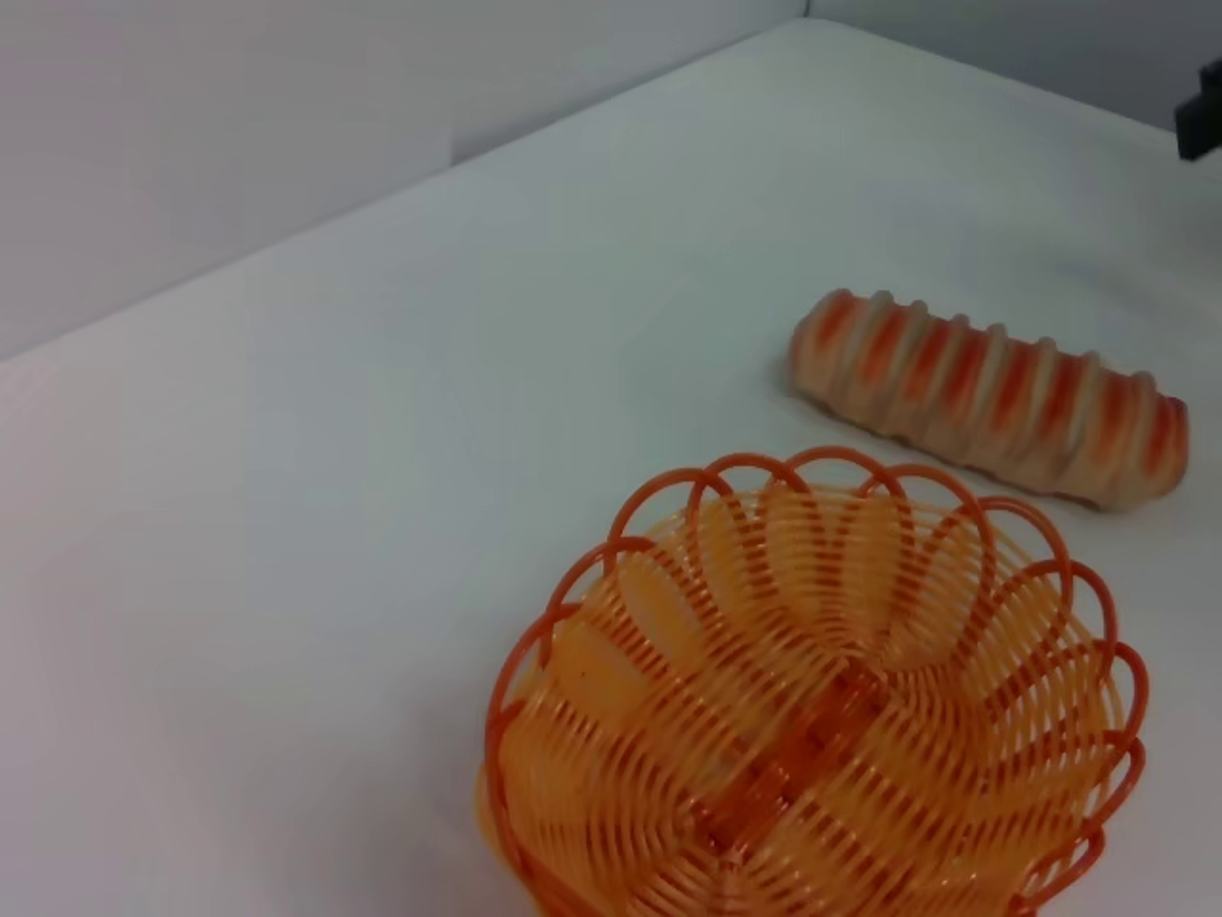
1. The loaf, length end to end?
About 13.7cm.
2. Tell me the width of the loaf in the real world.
About 4.9cm.
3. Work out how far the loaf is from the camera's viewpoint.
About 39.3cm.
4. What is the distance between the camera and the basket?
About 30.9cm.
